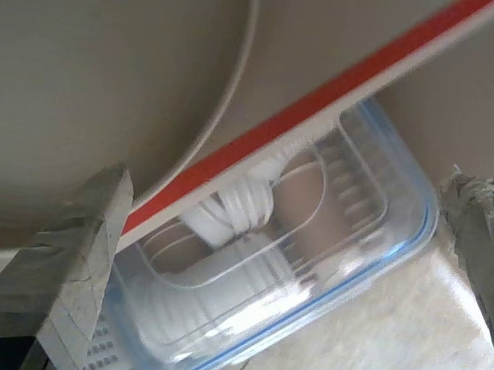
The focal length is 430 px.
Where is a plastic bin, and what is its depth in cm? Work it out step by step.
Location: (283, 245)
Endpoints: (115, 342), (416, 164)
Apparent size = sqrt((416 - 115)^2 + (342 - 164)^2) = 350 px
Actual size ≈ 31.0 cm
Depth = focal length * actual size / apparent size = 430 * 31.0 / 350 = 38.1 cm
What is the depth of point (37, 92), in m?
0.210
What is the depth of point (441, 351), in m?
0.610
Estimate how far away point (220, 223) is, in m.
0.399
